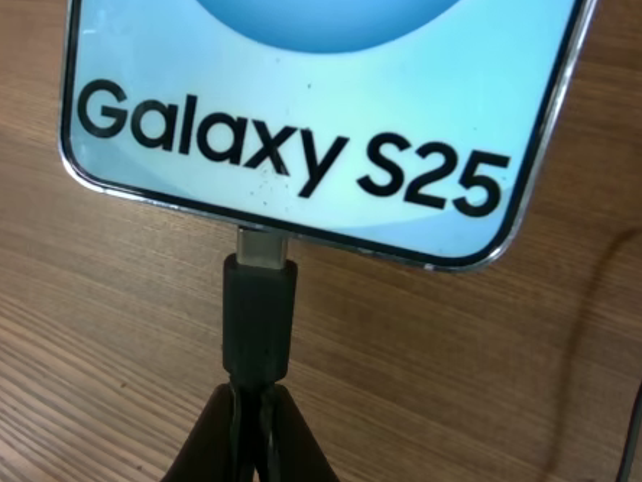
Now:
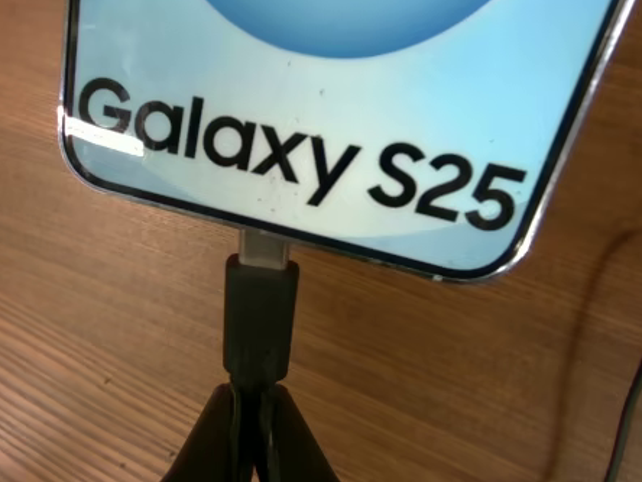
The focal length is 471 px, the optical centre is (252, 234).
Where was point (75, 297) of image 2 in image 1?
[92, 304]
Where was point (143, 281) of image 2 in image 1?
[158, 287]
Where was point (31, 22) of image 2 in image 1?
[46, 40]
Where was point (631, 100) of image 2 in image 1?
[633, 102]
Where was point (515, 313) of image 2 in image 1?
[523, 313]
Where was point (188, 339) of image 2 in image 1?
[202, 343]
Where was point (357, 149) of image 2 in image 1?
moved
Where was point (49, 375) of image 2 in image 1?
[67, 380]
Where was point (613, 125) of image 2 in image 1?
[616, 127]
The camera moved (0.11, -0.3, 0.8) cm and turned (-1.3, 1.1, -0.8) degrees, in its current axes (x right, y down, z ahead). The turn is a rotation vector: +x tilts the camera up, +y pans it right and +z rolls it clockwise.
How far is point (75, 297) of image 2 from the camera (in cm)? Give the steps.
In image 1: (92, 304)
Lens distortion: small
With the camera's turn undone = (92, 304) rotated by (1.3, -1.1, 0.8) degrees = (81, 291)
Parallax in x = 81 - 75 = 6 px, too small to triangulate
Depth by eye ≈ 32.5 cm
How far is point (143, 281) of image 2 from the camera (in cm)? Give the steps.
In image 1: (158, 287)
Lens distortion: small
With the camera's turn undone = (158, 287) rotated by (1.3, -1.1, 0.8) degrees = (148, 275)
Parallax in y = 275 - 281 = -6 px, too small to triangulate
Depth by eye ≈ 31.5 cm
